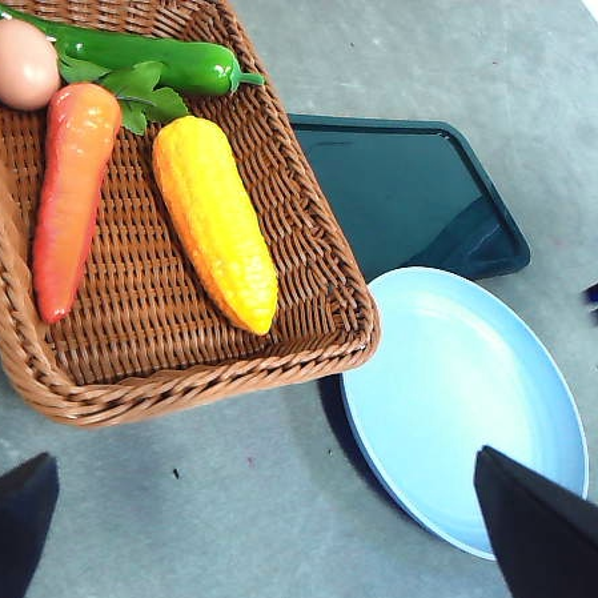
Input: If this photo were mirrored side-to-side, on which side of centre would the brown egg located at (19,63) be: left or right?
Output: Right
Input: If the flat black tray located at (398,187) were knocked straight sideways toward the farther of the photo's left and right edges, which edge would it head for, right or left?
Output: Left
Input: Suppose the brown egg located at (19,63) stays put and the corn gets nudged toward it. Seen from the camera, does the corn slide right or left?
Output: Left
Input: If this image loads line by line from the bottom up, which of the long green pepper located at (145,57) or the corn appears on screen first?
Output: The corn
